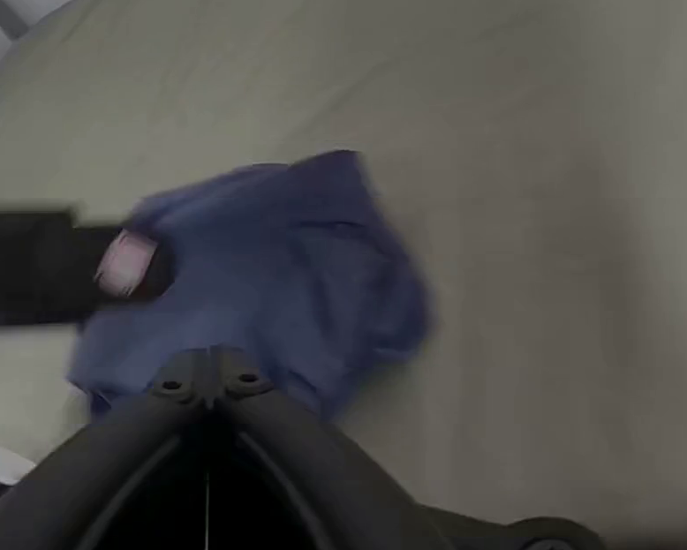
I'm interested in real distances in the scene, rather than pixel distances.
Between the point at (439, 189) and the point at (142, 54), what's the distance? about 21.4 inches
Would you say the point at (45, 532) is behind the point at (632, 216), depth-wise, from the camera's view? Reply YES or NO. NO
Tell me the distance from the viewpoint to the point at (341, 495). about 2.8 inches
